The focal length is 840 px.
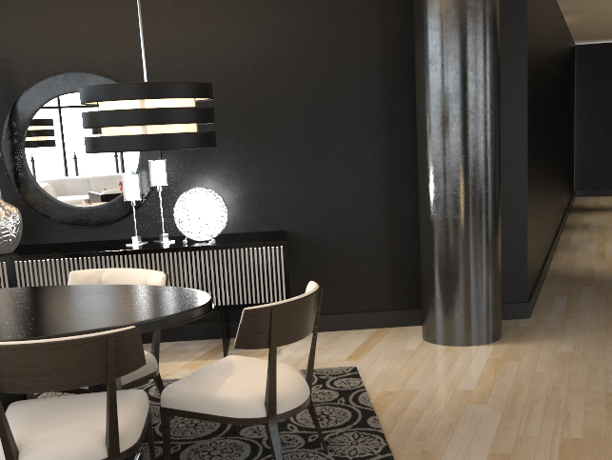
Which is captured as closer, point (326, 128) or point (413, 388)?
point (413, 388)

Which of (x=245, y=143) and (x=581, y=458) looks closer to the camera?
(x=581, y=458)

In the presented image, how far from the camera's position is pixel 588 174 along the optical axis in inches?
609

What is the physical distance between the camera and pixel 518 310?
6.22 meters

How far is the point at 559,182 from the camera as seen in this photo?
409 inches

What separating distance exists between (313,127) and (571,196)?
9.53 metres

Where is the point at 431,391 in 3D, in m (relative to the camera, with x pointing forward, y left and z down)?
(4.62, -0.70, 0.90)

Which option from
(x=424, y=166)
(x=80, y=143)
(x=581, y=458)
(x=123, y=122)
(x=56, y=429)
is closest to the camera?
(x=56, y=429)

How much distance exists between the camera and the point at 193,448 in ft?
12.9

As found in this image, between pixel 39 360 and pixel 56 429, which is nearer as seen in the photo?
pixel 39 360

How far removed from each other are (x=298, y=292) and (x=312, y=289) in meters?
2.58

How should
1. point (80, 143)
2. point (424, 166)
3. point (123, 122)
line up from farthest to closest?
1. point (80, 143)
2. point (424, 166)
3. point (123, 122)

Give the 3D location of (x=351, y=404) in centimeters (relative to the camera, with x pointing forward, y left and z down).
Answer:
(444, -24, 93)

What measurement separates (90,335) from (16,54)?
3502mm

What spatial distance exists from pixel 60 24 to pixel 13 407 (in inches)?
129

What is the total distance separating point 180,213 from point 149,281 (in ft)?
4.22

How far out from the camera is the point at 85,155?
5939 mm

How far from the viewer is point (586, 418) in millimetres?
4065

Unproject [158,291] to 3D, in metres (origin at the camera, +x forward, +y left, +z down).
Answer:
(3.89, 0.68, 0.29)

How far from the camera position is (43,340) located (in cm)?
291

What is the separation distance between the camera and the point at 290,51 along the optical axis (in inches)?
234

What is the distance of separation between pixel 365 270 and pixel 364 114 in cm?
112

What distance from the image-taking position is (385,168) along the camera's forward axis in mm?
6070
